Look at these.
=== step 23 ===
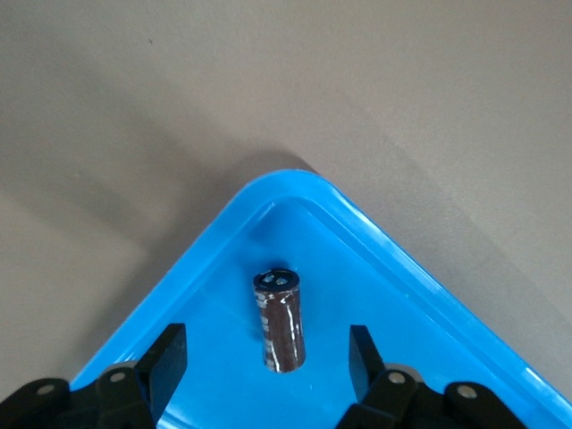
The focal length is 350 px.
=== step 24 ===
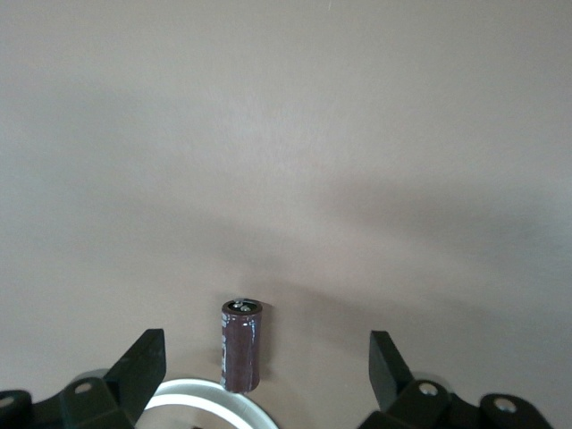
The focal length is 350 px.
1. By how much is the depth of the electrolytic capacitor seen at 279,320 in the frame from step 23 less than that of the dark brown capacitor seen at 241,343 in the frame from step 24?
36 millimeters
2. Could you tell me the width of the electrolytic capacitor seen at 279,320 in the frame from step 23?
~25 millimeters
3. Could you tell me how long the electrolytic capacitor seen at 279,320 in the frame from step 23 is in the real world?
~67 millimeters
